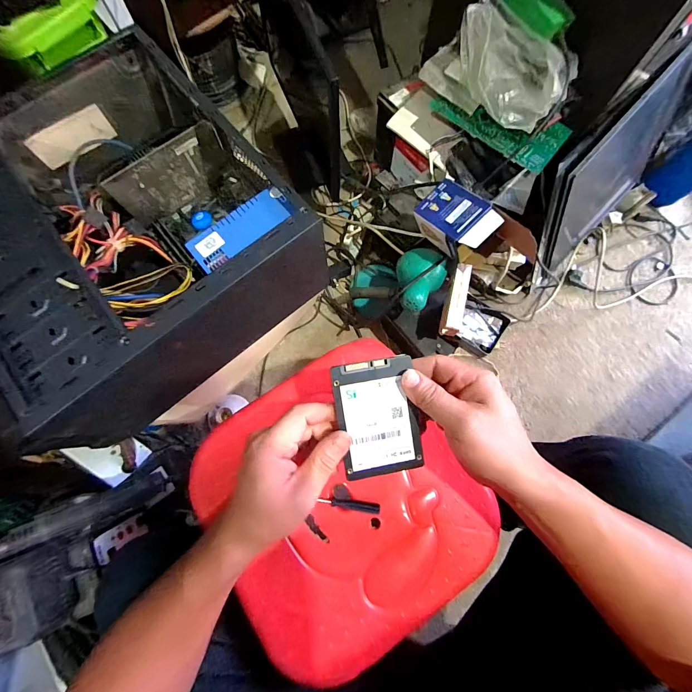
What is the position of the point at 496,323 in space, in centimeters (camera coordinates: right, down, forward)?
(31.7, -4.6, 67.4)

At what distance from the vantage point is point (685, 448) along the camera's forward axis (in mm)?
682

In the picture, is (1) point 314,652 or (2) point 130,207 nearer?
(1) point 314,652

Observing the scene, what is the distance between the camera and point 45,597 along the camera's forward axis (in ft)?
1.19

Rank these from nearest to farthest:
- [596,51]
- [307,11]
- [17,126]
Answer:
[17,126]
[596,51]
[307,11]

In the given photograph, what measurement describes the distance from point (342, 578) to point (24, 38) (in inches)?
35.06

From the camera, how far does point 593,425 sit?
73.3 cm

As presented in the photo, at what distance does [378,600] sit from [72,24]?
3.006 ft

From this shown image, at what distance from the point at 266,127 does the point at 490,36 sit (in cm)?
69.5

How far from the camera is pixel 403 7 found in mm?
1112

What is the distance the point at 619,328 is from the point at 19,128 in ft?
3.93

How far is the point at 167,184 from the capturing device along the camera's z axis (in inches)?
19.33

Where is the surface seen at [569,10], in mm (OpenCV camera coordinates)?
(360, -540, 516)

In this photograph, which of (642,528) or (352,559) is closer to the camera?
(642,528)

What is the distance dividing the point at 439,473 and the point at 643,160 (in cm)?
88.7

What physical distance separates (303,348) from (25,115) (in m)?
0.61

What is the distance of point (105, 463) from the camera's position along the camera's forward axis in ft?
1.98

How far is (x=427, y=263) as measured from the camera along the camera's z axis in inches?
25.41

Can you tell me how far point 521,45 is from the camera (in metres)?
0.53

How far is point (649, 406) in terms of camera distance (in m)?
0.72

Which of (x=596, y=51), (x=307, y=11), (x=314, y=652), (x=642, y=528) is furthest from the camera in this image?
(x=307, y=11)

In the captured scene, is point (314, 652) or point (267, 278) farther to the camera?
point (267, 278)

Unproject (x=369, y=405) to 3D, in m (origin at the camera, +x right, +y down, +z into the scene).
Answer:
(0.020, 0.050, 0.268)
